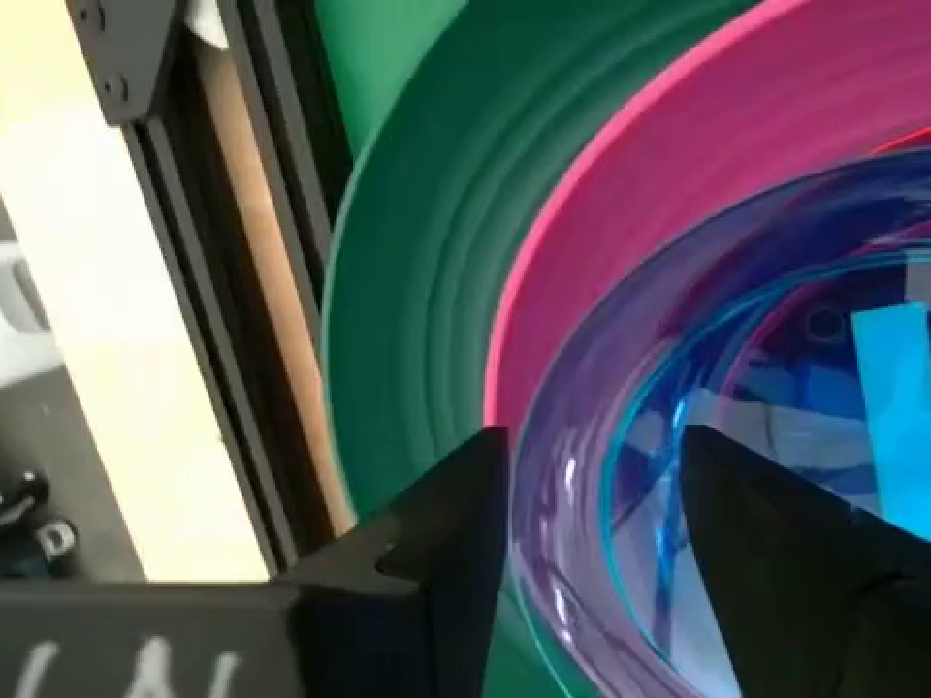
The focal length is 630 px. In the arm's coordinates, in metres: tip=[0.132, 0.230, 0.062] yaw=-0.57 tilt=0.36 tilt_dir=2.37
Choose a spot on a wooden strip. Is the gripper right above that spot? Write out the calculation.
Wooden strip: at (88, 330)
Going straight down, the gripper lands at: (624, 419)
Offset right in the picture ≈ -0.245 m
Offset up in the picture ≈ -0.013 m, ignoring height (the point only appears above the landing spot because of the viewpoint)
Picture right, in the arm's axes = (cos(yaw), sin(yaw)) = (cos(-0.57), sin(-0.57)) = (0.842, -0.540)
Picture up, in the arm's axes = (-sin(yaw), cos(yaw)) = (0.540, 0.842)
Move = offset right * picture right + offset up * picture up = -0.245 * (0.842, -0.540) + (-0.013) * (0.540, 0.842) = (-0.213, 0.121) m
Target = tip + move = (0.132, 0.230) + (-0.213, 0.121) = (-0.081, 0.351) m
Length of the move = sqrt((-0.213)^2 + 0.121^2) = 0.245 m
Lined up (within 0.02 m)? 0.245 >= 0.02, so no
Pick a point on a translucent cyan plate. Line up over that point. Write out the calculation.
Translucent cyan plate: at (920, 390)
Going straight down, the gripper lands at: (624, 419)
Offset right in the picture ≈ 0.055 m
Offset up in the picture ≈ 0.009 m
Picture right, in the arm's axes = (cos(yaw), sin(yaw)) = (cos(-0.57), sin(-0.57)) = (0.842, -0.540)
Picture up, in the arm's axes = (-sin(yaw), cos(yaw)) = (0.540, 0.842)
Move = offset right * picture right + offset up * picture up = 0.055 * (0.842, -0.540) + 0.009 * (0.540, 0.842) = (0.051, -0.022) m
Target = tip + move = (0.132, 0.230) + (0.051, -0.022) = (0.183, 0.208) m
Length of the move = sqrt(0.051^2 + (-0.022)^2) = 0.056 m
Lined up before moving (within 0.02 m)? 0.056 >= 0.02, so no
